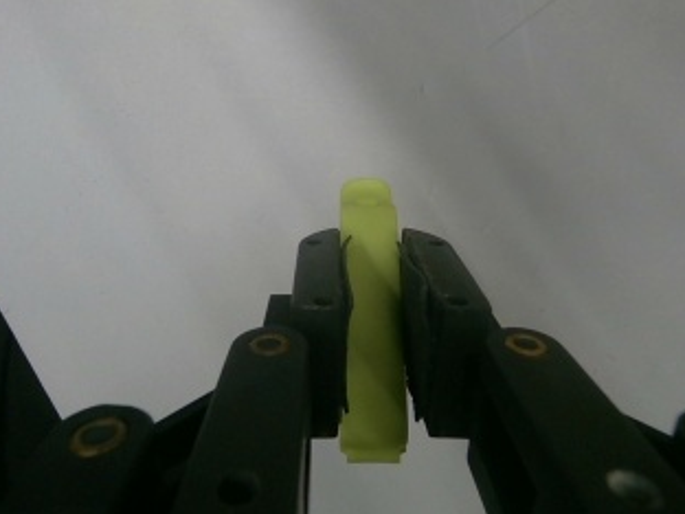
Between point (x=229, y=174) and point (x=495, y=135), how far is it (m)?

0.101

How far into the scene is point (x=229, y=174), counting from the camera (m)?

0.184

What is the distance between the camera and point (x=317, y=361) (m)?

0.076

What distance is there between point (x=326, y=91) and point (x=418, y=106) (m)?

0.036

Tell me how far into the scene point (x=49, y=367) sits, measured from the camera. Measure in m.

0.179

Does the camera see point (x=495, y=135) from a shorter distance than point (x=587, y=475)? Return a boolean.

False

